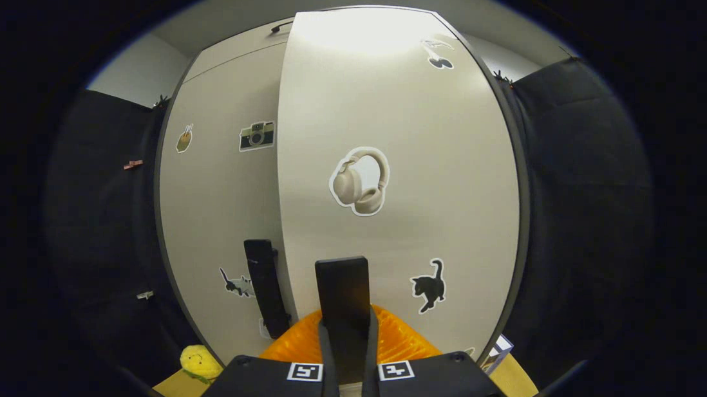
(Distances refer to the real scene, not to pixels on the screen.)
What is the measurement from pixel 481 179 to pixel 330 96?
146mm

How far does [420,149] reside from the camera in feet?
0.481

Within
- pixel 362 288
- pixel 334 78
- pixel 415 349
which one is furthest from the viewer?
pixel 334 78

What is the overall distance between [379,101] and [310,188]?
0.093m

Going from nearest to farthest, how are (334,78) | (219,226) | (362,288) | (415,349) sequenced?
1. (415,349)
2. (362,288)
3. (334,78)
4. (219,226)

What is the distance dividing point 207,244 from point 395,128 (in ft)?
0.820

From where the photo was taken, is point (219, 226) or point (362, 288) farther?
point (219, 226)

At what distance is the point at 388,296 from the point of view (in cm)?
14.0

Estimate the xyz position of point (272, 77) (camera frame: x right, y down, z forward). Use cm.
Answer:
(-10.1, -17.9, 20.6)

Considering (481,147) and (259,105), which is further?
(259,105)

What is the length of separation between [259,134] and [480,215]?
25.1 centimetres

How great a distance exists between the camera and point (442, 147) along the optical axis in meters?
0.150

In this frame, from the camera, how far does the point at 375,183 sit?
0.141 meters

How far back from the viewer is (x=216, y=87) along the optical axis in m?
0.201

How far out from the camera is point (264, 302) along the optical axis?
6.60 inches

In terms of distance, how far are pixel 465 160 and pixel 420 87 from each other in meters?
0.081

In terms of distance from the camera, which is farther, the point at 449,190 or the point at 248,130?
the point at 248,130

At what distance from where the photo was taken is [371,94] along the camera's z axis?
142mm

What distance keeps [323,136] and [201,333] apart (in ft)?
1.292

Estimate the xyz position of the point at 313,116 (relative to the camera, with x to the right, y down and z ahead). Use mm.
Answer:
(-28, -67, 136)

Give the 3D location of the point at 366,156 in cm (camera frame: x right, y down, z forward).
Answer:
(0.9, -3.3, 14.0)

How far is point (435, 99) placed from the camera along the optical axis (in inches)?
5.94

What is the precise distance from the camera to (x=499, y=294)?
15.6 cm
